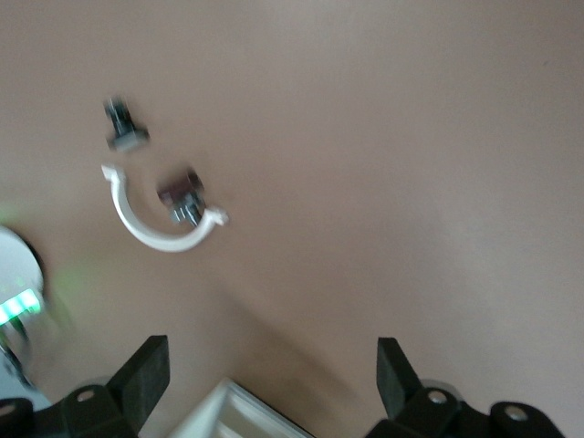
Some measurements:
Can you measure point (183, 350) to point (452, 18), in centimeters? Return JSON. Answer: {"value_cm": 66.5}
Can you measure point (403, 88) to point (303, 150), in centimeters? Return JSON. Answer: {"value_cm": 15.1}
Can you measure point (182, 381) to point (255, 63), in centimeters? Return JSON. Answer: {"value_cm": 58.7}
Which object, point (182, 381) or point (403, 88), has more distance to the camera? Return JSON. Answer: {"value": "point (182, 381)"}
